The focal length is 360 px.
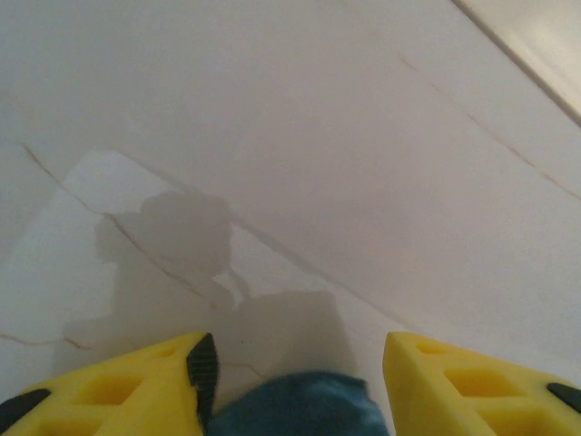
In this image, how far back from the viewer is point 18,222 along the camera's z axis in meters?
0.081

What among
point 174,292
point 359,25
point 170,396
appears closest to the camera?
point 170,396

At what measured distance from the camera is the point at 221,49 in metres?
0.098

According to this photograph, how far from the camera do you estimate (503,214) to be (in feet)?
0.419

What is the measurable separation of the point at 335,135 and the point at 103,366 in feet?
0.275

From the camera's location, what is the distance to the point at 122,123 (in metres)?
0.090

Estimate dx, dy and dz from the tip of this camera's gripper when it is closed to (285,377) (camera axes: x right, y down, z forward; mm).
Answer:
(-3, 10, 6)

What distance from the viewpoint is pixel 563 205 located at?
13.8cm

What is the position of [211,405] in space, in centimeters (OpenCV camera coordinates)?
(-2.1, 4.9, 9.2)

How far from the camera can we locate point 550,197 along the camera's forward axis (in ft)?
0.445

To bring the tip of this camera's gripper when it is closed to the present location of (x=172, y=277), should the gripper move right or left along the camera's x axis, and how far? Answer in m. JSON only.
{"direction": "left", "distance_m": 0.032}

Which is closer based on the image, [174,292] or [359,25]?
[174,292]

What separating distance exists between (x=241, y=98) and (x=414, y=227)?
0.067 metres

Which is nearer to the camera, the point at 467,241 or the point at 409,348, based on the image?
the point at 409,348

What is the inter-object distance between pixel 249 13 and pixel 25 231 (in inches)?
3.21

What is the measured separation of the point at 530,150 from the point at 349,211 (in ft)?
0.265

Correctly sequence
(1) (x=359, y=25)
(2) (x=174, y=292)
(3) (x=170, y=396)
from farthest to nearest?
(1) (x=359, y=25) > (2) (x=174, y=292) > (3) (x=170, y=396)

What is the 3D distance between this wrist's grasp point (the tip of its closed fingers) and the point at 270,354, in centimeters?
0.9

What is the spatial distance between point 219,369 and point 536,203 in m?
0.126

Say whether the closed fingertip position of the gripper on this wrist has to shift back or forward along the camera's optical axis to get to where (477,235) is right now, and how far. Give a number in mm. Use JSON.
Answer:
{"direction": "forward", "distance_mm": 30}

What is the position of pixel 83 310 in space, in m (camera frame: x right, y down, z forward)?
(-0.050, 0.022, 0.085)

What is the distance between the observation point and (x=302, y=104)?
0.105 meters

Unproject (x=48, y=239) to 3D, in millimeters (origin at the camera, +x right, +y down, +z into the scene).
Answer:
(-57, 5, 83)

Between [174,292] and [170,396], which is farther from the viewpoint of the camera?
[174,292]

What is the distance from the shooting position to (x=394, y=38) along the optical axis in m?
0.117

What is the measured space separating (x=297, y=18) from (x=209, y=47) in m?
0.029

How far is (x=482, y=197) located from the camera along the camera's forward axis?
125 mm
